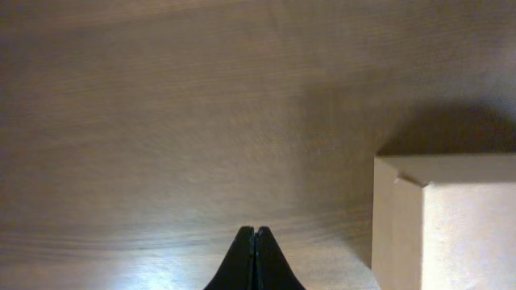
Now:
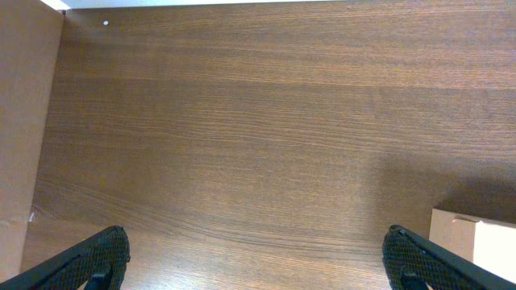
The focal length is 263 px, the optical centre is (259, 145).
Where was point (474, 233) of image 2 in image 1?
[422, 202]
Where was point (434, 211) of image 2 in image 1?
[375, 162]
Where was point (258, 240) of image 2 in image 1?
[165, 243]
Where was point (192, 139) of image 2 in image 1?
[39, 130]
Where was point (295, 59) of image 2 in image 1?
out of view
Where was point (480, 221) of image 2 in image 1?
[430, 184]
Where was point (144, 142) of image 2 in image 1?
out of view
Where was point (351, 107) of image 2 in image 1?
[247, 36]
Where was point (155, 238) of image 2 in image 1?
[35, 268]
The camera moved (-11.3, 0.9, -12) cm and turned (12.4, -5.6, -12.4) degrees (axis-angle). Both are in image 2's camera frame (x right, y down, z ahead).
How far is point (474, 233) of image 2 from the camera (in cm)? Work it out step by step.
In image 1: (422, 202)
Lens distortion: small
Without the rotation = (422, 202) rotated by (-12.4, 5.6, 12.4) degrees = (452, 316)
Shift in y = 316 - 233 = 83 px
Pixels from centre = 316 - 145 = 171 px
Depth = (focal length × move down - pixels from centre × move ahead) / shift = (263 × 0.9 - 171 × (-12)) / 83 = (236.7 - (-2052)) / 83 = 2288.7 / 83 = 27.6 cm
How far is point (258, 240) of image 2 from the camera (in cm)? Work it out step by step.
In image 1: (165, 243)
Lens distortion: small
Without the rotation = (165, 243) rotated by (-12.4, 5.6, 12.4) degrees = (159, 287)
Shift in x = 159 - 258 = -99 px
Pixels from centre = 159 - 259 = -100 px
Depth = (focal length × move right - pixels from centre × move ahead) / shift = (263 × (-11.3) - (-100) × (-12)) / (-99) = (-2971.9 - 1200) / (-99) = -4171.9 / (-99) = 42.1 cm
